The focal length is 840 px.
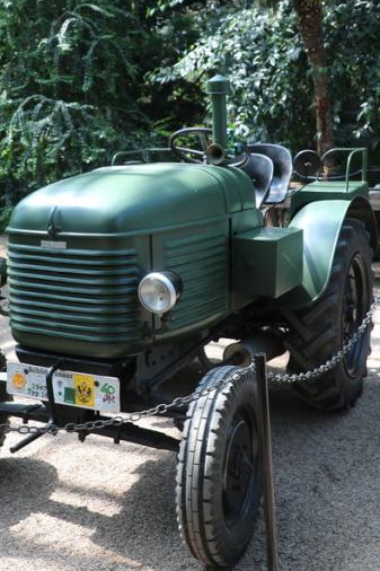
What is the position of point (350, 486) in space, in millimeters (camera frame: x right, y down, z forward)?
(734, 918, 4035)

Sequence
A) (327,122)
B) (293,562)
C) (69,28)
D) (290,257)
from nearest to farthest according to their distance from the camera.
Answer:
(293,562) < (290,257) < (327,122) < (69,28)

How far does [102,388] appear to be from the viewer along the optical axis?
3.41 m

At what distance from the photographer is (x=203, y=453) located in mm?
3129

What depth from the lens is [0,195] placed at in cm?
1398

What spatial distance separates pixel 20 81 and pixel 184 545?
972cm

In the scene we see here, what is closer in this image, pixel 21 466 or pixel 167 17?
pixel 21 466

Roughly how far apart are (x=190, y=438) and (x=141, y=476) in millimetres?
1102

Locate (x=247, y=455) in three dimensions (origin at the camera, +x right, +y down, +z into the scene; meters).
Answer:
(0.23, 0.68, 3.49)

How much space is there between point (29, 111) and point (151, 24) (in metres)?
2.86

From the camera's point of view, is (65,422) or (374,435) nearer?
(65,422)

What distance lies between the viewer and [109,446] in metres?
4.58

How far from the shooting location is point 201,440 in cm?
315

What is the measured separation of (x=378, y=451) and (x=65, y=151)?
311 inches

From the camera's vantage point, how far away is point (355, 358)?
16.7 feet

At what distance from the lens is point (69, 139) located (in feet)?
37.3

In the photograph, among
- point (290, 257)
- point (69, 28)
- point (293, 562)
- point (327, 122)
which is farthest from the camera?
point (69, 28)

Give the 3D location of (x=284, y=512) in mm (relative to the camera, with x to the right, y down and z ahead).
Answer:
(407, 980, 3801)

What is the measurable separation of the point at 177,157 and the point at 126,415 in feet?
5.95

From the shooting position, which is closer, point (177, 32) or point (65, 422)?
point (65, 422)

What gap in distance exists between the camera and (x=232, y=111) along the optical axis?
9.52 metres

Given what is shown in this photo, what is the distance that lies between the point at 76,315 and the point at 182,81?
10.1 metres

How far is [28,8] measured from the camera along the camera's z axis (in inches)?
478
